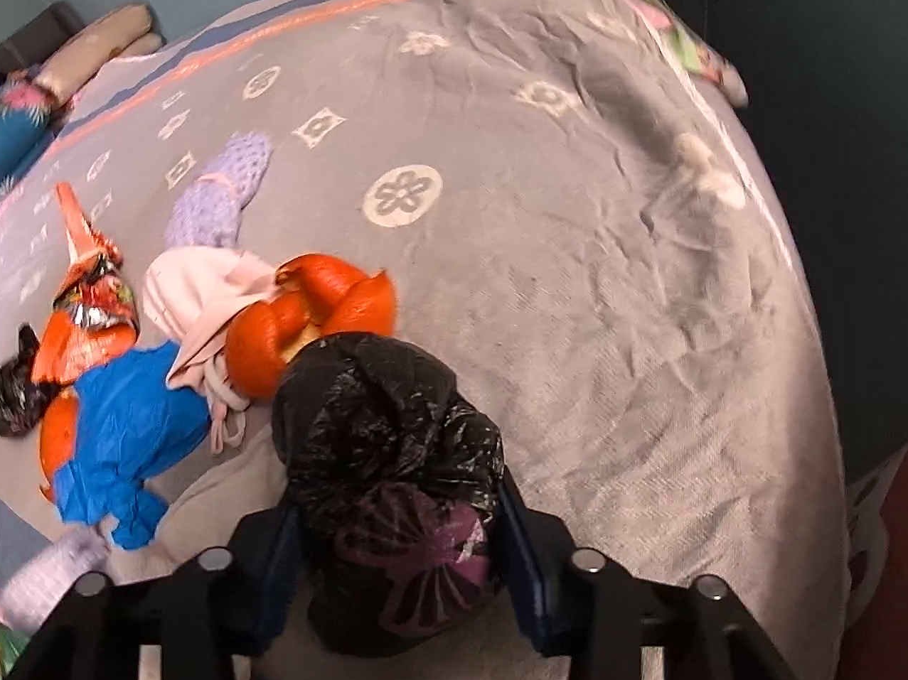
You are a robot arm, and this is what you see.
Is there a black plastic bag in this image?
Yes

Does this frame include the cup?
No

